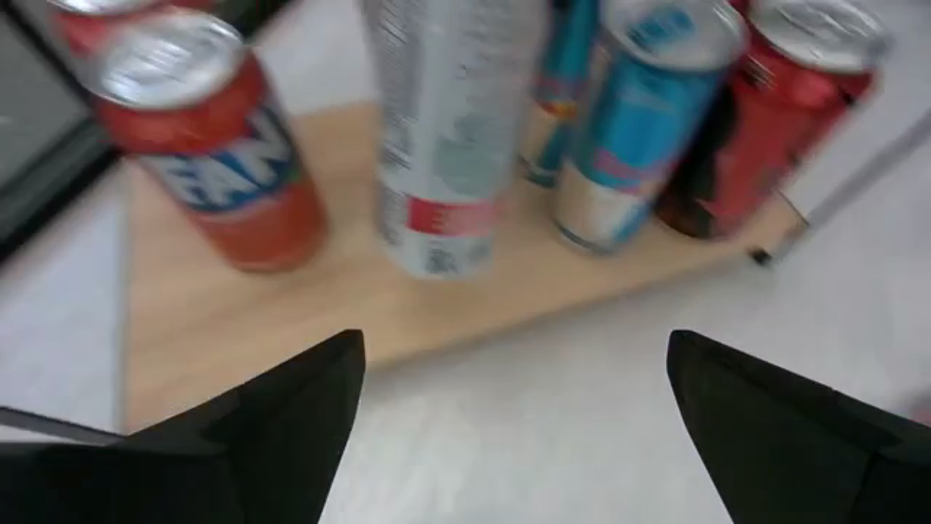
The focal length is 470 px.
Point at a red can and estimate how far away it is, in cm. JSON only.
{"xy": [218, 139], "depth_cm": 18.1}
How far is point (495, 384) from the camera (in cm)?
28.4
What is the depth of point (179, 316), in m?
0.254
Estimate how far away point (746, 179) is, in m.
0.232
